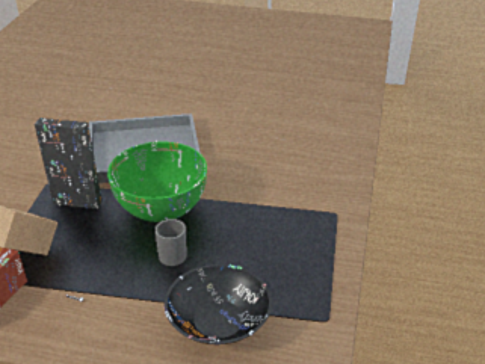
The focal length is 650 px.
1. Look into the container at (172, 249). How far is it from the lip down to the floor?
4.7 cm.
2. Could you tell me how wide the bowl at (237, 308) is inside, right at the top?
12.4 cm.
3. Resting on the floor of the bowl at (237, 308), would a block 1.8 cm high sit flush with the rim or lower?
Yes.
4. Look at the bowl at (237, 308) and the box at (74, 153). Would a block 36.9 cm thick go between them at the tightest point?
No.
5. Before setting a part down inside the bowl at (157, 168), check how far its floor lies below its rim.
7.0 cm.
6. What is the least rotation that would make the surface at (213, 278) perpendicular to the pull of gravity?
47°.
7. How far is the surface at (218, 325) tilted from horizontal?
0°.
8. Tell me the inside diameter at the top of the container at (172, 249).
3.7 cm.
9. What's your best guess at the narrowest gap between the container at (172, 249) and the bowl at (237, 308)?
5.4 cm.
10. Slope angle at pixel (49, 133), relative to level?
88°.
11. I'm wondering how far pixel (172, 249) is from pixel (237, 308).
12.6 cm.
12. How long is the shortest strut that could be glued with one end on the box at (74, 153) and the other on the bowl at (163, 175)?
2.2 cm.
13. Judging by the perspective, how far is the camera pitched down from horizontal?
37°.
